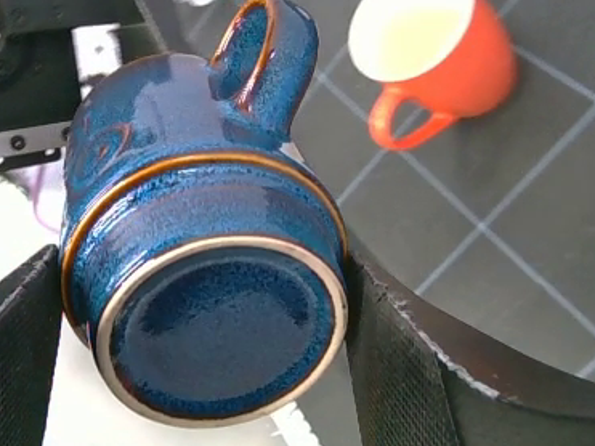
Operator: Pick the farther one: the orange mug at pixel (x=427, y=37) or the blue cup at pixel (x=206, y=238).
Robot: the orange mug
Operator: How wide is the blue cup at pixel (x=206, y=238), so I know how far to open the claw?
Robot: approx. 5.7 centimetres
